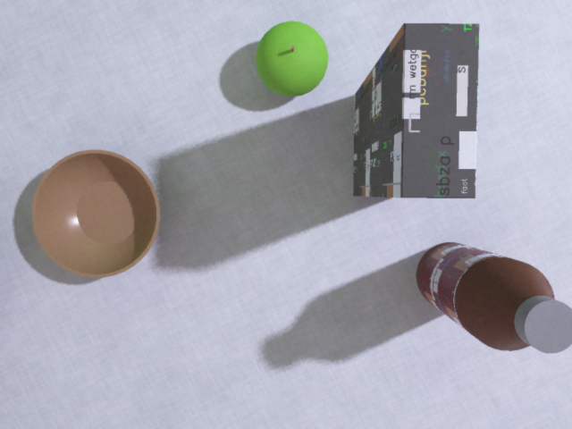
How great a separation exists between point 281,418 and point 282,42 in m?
0.329

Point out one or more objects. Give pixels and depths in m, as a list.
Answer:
- box (419, 115): 0.272 m
- bottle (495, 298): 0.326 m

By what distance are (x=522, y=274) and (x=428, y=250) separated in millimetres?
142

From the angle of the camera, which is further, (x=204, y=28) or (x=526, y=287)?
(x=204, y=28)

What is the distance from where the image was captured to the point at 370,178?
1.230 feet

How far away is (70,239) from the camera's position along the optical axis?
1.514 ft

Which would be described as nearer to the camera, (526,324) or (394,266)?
(526,324)

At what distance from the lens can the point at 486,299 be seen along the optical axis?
331 mm

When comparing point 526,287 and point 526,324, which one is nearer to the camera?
point 526,324

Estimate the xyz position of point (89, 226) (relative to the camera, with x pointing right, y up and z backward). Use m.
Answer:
(-0.175, -0.011, -0.470)

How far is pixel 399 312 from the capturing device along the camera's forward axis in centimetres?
47.6

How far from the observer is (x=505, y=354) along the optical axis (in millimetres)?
478

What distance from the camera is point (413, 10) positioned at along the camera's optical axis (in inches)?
18.32

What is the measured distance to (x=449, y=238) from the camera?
18.64 inches

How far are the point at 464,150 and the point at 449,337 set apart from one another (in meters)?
0.256

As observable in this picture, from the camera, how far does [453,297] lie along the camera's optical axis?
1.208 feet

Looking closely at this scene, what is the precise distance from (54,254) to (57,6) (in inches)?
8.62

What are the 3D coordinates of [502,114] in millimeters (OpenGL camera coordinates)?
(193, 89, -469)
